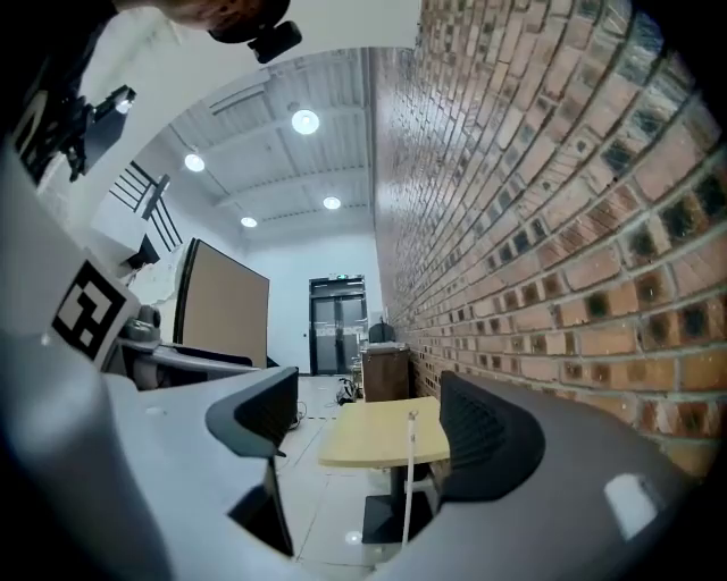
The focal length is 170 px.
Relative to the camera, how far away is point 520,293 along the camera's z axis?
0.341 metres

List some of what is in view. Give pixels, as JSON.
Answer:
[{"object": "broom", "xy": [409, 478]}]

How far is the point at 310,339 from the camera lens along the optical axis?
528.1cm

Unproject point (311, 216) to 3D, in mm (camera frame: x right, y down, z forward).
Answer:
(-2200, -2871, 6381)

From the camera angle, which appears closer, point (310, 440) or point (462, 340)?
point (462, 340)

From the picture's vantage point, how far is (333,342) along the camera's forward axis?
5.298 m

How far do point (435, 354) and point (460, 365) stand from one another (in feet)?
1.050

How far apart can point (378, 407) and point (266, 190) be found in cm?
618.0

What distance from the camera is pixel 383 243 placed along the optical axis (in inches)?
140.80

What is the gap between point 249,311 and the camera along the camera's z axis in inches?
54.12

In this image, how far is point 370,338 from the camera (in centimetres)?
286.6

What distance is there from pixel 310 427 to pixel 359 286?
171.57 inches

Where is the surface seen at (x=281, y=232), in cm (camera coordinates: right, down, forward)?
(-343.7, -224.5, 628.1)

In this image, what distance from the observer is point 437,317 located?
3.056 feet

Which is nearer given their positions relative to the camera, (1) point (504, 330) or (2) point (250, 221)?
(1) point (504, 330)

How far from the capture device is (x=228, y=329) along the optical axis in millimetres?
1125

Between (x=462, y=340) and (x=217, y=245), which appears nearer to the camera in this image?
(x=462, y=340)

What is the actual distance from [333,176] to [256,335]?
483.9cm
